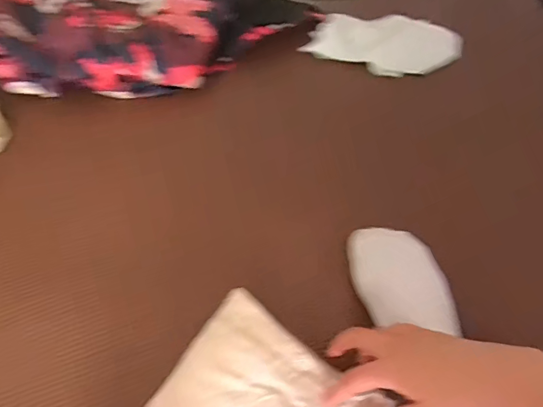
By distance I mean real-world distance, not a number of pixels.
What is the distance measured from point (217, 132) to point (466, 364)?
56.2 centimetres

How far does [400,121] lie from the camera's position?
55.2 cm

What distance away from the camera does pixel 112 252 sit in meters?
0.736

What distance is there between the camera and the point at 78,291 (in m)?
0.697

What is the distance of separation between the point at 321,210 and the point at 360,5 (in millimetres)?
422

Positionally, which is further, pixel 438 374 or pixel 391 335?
pixel 391 335

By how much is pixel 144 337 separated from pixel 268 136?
41.6 cm

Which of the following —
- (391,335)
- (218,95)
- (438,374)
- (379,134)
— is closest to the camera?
(438,374)

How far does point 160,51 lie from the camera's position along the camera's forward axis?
1.844ft

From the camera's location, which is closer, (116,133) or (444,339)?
(444,339)

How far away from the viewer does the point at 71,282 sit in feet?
2.281

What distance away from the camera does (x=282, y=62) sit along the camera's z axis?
0.690 m

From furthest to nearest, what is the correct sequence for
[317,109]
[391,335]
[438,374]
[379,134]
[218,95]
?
1. [218,95]
2. [317,109]
3. [379,134]
4. [391,335]
5. [438,374]

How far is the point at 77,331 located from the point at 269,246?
1.163 feet

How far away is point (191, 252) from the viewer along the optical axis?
753mm

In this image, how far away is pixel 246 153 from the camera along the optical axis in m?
0.738

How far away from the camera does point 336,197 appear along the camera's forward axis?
652mm

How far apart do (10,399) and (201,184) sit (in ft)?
1.454

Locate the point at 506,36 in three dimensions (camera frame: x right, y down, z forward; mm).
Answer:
(509, -362, 894)

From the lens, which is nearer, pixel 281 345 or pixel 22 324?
pixel 281 345

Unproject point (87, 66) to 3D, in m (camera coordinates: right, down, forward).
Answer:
(-0.253, -0.188, 0.554)

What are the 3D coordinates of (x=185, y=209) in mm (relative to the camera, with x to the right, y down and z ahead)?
(-161, 12, 763)

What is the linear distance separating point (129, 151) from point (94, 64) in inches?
8.81
